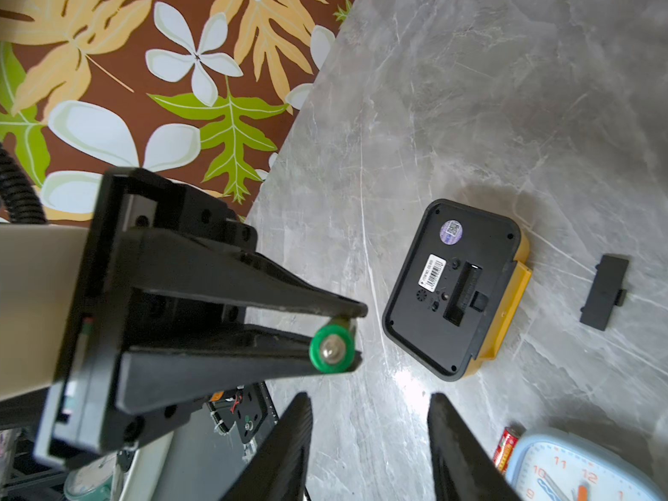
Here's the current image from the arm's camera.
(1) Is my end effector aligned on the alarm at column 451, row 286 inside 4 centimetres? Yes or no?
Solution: No.
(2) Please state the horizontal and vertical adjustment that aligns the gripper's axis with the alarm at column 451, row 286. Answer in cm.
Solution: right by 7.9, then down by 6.9
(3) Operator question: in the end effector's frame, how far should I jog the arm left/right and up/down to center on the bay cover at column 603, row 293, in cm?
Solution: right by 18.7, then down by 4.6
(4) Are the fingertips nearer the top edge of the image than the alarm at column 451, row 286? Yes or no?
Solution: No.
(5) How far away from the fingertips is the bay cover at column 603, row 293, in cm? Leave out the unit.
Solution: 23.0
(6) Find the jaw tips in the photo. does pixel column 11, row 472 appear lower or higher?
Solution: Lower.
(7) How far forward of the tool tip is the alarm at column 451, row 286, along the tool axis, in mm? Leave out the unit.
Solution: 167
